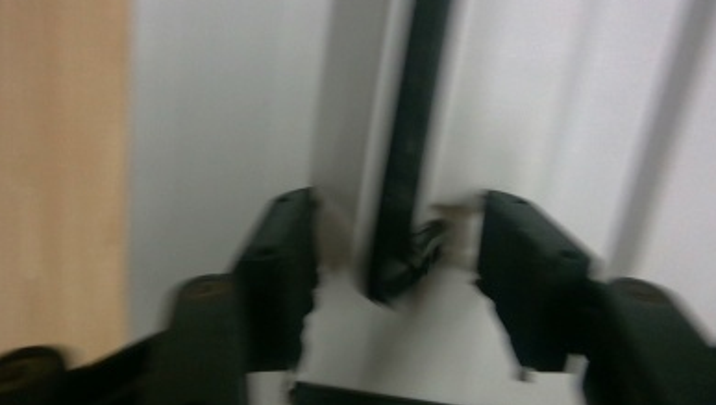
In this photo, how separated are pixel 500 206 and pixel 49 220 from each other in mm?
288

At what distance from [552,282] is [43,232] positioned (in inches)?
12.11

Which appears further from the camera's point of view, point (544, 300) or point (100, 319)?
point (100, 319)

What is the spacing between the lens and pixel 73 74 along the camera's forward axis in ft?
0.784

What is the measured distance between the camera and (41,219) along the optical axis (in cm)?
25.9

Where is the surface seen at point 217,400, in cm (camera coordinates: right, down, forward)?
(-1.8, 2.5, 5.0)

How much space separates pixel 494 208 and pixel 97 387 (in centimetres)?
8.6

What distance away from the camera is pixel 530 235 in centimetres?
8.1

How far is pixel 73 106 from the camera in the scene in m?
0.242

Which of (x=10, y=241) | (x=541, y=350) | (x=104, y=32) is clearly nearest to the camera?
(x=541, y=350)

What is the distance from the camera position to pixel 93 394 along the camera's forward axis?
0.202 ft

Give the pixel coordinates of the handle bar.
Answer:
(409,126)

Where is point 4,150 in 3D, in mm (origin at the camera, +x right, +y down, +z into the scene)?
(-221, -32, 249)

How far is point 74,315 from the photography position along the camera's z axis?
0.280m

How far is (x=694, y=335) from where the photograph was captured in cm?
6.0

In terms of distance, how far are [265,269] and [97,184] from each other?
0.241 meters

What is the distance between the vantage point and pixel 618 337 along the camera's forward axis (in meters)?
0.062

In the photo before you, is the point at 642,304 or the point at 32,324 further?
the point at 32,324
